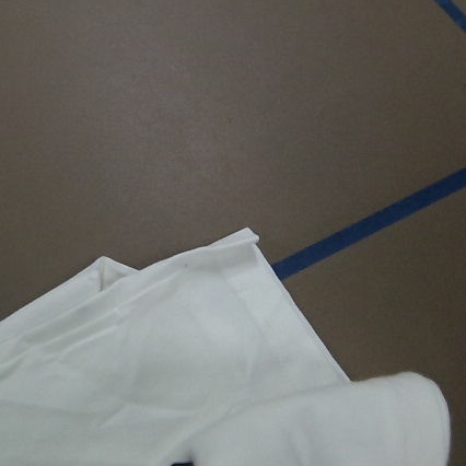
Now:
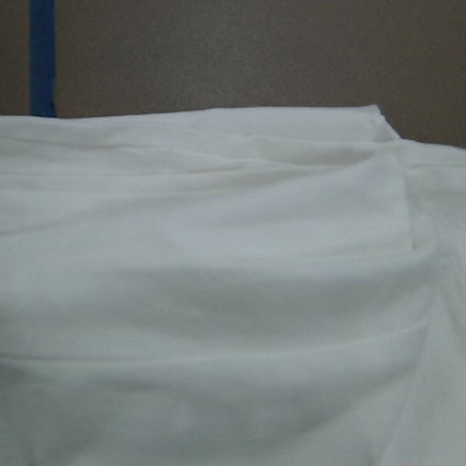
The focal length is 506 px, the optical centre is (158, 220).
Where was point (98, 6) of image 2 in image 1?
out of view
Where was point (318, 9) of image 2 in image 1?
[75, 132]
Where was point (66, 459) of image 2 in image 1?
out of view
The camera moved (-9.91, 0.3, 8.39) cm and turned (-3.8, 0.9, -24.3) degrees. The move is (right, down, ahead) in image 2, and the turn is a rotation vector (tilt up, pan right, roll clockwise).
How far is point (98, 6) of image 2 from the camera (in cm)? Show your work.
Match in image 1: out of view, so can't triangulate
Depth by eye: about 21.5 cm
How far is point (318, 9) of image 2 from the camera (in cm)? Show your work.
Match in image 1: (75, 132)
Lens distortion: small
Corrected for the turn = (75, 132) rotated by (3.8, -0.9, 24.3) degrees = (117, 69)
Disparity in x = 117 - 318 = -201 px
Pixels from centre = 117 - 158 = -41 px
Depth = (focal length * move right - pixels from centre * move ahead) / disparity = (506 * (-9.91) - (-41) * 8.39) / (-201) = (-5014.46 - (-343.99)) / (-201) = -4670.47 / (-201) = 23.2 cm
